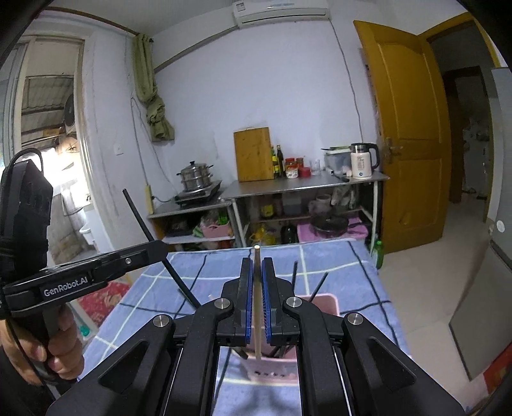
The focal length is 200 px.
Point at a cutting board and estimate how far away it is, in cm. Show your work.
Position in the image: (253, 152)
Endpoints: (235, 156), (271, 152)
Size in the image = √((271 − 235)² + (156 − 152)²) = 36 px
Real size ≈ 30.5 cm
Depth = focal length × real size ÷ size in the image = 200 × 30.5 ÷ 36 = 169.4 cm
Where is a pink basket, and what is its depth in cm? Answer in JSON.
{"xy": [212, 231], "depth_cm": 141.6}
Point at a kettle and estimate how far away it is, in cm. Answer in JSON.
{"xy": [363, 168], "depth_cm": 111.5}
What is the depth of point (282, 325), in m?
0.07
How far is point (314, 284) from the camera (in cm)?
46.7
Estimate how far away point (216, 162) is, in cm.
170.4
